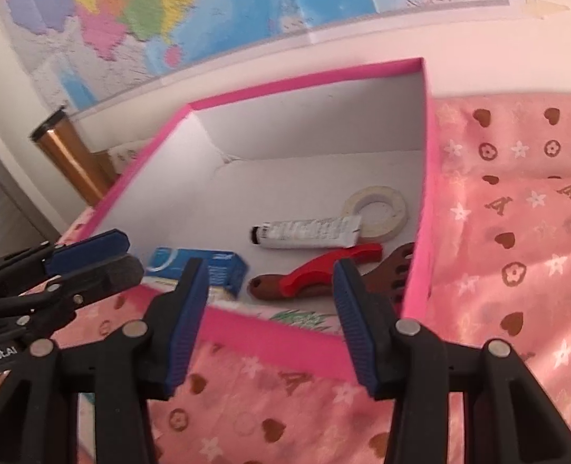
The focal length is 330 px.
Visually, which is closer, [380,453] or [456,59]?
[380,453]

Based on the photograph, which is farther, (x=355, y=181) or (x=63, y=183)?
(x=63, y=183)

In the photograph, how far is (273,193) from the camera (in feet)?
1.190

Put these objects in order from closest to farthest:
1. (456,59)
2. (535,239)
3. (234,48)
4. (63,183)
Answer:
(535,239) → (456,59) → (234,48) → (63,183)

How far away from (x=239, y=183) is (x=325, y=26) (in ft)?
0.699

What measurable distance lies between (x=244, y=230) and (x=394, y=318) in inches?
10.50

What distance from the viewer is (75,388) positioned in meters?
0.066

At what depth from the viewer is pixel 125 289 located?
15.5cm

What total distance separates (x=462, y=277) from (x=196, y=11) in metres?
0.386

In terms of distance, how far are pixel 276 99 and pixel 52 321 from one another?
0.295 metres

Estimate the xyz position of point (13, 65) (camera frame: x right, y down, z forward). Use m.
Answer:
(-0.703, -0.398, 0.528)

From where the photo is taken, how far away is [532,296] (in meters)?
0.182

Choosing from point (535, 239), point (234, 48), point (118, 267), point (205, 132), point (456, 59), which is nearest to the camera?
point (118, 267)

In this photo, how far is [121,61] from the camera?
0.407 metres

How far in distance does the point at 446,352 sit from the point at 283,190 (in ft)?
0.999

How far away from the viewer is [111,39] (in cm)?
37.7

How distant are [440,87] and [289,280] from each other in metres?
0.241

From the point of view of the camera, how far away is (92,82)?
18.52 inches

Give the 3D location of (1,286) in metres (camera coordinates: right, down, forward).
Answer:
(-0.177, 0.043, 0.145)

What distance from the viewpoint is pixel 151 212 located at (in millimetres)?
346

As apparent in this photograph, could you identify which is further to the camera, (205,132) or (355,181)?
(205,132)

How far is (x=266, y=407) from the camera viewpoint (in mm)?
213

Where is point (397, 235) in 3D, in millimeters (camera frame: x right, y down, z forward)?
(95, 5, 265)
